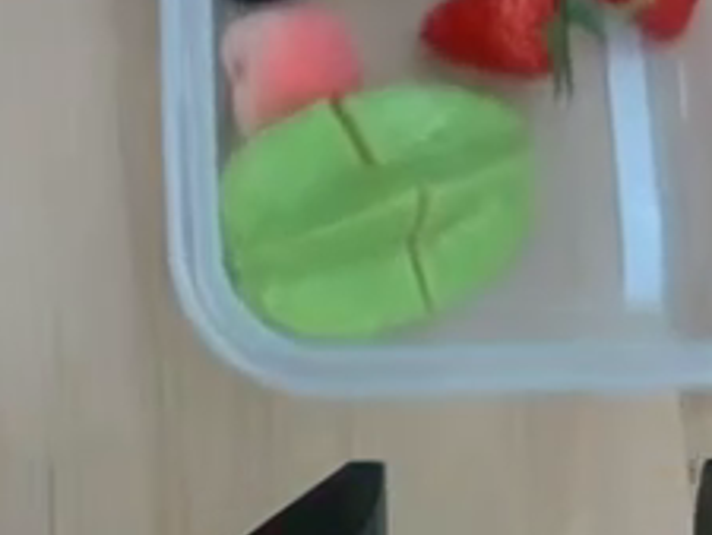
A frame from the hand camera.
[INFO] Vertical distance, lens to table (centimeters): 23.4
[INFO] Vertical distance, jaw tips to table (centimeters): 13.5
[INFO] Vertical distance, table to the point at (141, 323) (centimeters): 0.0
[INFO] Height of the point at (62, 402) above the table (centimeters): 0.0
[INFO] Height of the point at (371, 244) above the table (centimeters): 4.0
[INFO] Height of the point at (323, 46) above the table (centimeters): 2.8
